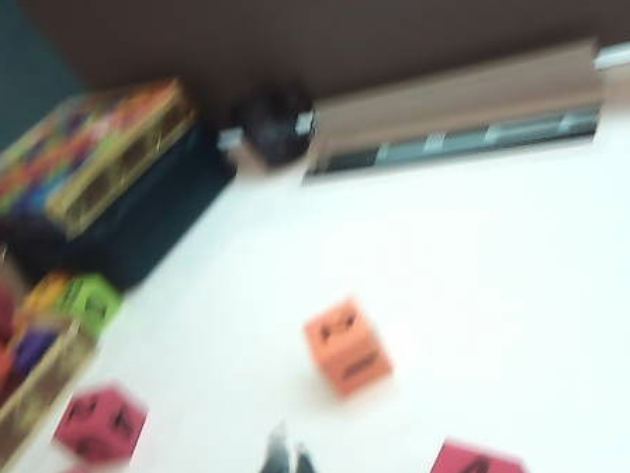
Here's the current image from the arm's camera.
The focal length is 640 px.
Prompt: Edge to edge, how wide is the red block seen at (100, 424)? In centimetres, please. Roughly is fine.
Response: about 7 centimetres

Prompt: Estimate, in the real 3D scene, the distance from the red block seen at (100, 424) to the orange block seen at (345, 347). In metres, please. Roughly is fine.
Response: about 0.24 metres

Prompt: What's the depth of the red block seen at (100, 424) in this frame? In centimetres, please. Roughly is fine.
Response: about 56 centimetres

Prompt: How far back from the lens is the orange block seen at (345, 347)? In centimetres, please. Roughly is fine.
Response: about 49 centimetres

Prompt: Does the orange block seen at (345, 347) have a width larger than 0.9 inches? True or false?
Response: true

